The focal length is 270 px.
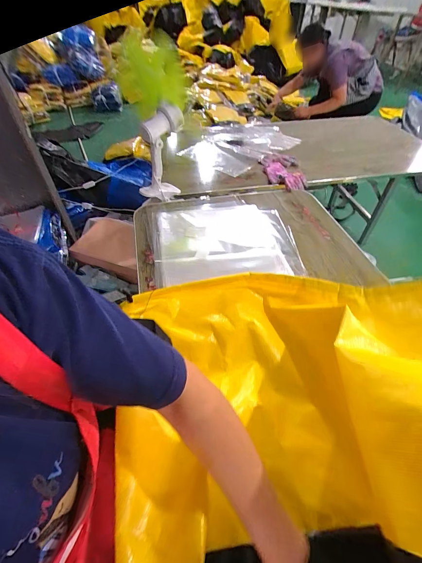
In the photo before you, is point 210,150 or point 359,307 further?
point 210,150

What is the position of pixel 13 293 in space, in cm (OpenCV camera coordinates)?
(-13.8, 0.8, 19.1)

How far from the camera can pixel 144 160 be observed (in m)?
2.043

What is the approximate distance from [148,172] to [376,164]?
1510 millimetres

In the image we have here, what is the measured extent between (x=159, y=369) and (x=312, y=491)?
11.54 inches

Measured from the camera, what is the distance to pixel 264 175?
1038mm

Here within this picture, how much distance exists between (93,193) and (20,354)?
1.457m

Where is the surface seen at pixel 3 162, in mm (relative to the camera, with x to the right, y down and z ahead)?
(-821, -471, 1082)

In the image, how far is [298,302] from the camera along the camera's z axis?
0.582 meters

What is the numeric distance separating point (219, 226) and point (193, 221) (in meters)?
0.085

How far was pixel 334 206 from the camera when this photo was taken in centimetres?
165.6

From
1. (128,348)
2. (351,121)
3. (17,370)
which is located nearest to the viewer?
(17,370)

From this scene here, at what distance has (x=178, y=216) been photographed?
843mm

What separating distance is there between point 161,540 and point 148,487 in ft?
0.185

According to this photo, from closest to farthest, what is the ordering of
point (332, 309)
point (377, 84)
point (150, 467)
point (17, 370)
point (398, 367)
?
point (17, 370)
point (398, 367)
point (150, 467)
point (332, 309)
point (377, 84)

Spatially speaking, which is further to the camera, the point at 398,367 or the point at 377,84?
the point at 377,84

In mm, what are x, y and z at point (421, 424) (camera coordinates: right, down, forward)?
(168, 114, 218)

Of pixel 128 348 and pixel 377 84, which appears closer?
pixel 128 348

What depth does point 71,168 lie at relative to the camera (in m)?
1.402

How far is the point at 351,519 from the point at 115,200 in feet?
5.020

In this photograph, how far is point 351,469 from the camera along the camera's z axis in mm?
403

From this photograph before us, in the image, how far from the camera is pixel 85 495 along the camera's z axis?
266mm

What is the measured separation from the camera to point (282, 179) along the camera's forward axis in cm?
96.3
